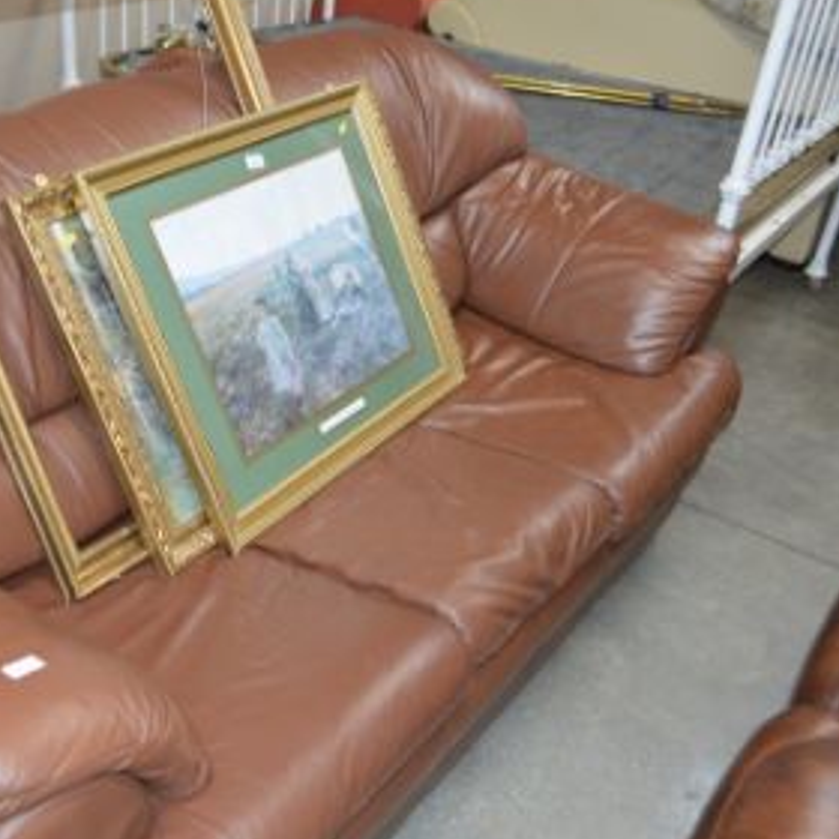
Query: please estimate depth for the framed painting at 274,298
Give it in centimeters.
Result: 245.3 centimeters
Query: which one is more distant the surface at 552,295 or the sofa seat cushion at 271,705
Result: the surface at 552,295
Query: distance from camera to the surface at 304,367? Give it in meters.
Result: 2.493 meters
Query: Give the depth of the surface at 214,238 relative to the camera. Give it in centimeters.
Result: 236.4 centimeters
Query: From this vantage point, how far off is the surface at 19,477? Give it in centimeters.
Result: 220.1 centimeters
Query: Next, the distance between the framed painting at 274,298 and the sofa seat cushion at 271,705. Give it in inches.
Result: 28.9 inches
